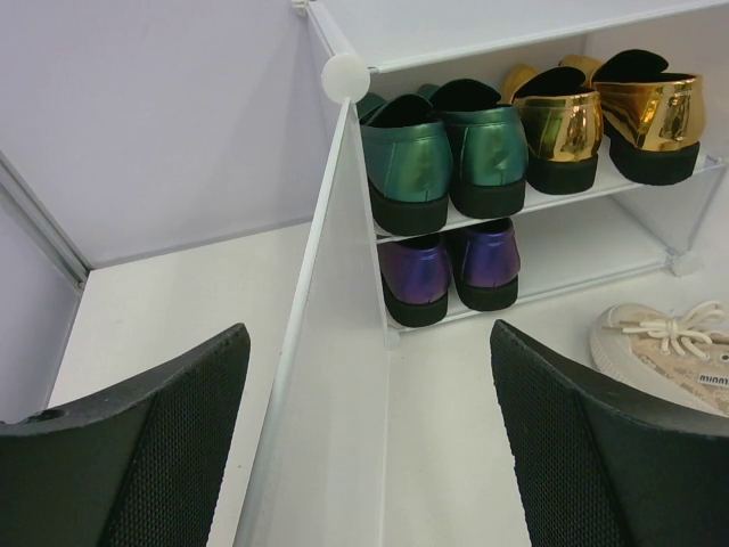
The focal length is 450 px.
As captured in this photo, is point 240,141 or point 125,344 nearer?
point 125,344

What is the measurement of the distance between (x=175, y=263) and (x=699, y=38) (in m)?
0.721

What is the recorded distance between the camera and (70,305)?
2.307 feet

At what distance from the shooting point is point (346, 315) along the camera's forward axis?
0.288 meters

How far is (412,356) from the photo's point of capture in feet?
1.748

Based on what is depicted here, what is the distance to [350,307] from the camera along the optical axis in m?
0.300

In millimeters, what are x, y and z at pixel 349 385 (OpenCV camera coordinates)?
(-14, 69, 281)

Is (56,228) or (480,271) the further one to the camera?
(56,228)

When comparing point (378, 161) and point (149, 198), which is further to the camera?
point (149, 198)

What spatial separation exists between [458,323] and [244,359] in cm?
44.3

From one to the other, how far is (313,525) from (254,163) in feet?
1.910

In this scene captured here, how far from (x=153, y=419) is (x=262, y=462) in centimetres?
6.1

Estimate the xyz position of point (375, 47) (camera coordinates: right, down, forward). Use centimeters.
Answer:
(0.4, -19.3, 37.5)

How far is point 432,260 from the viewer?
49.1 cm

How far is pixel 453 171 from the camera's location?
0.444 m

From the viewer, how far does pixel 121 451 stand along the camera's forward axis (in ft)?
0.244

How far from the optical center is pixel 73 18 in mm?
511
